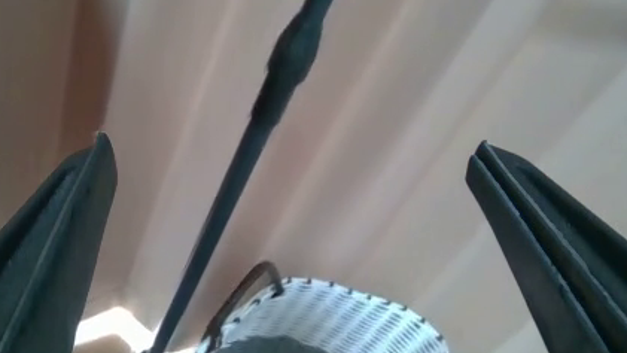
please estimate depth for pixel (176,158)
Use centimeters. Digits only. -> 67.3
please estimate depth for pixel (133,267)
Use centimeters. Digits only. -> 82.1
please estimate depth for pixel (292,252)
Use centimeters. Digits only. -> 74.4
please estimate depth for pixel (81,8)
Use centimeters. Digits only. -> 53.0
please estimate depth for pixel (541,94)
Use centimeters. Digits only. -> 60.4
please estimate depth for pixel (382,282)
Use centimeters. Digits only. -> 78.0
